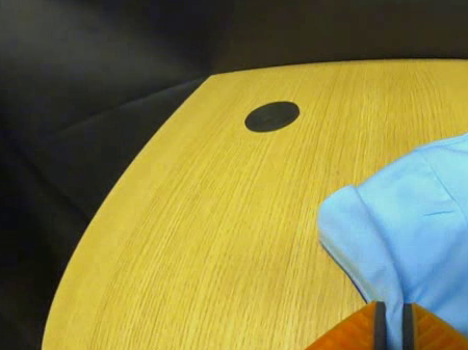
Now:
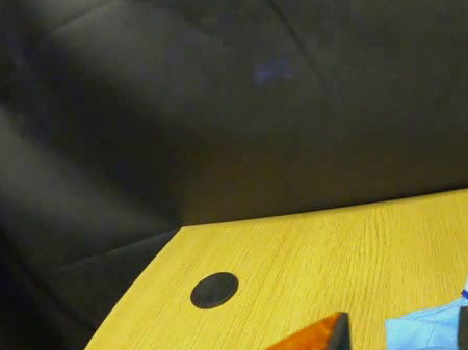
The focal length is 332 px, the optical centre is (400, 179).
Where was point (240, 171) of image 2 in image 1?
[310, 18]
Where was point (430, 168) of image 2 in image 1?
out of view
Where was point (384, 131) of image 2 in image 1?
[449, 2]
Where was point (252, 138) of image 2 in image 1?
out of view
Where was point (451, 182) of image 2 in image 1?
out of view
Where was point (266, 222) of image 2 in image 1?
[320, 67]
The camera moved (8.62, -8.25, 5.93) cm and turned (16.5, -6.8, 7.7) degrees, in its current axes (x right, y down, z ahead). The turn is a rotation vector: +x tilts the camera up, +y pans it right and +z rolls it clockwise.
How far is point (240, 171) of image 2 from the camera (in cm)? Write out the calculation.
In image 1: (310, 18)
Lens distortion: too large to triangulate
Depth ≈ 31.7 cm
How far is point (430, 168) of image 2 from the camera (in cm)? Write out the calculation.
In image 1: out of view, so can't triangulate
Depth ≈ 32.8 cm
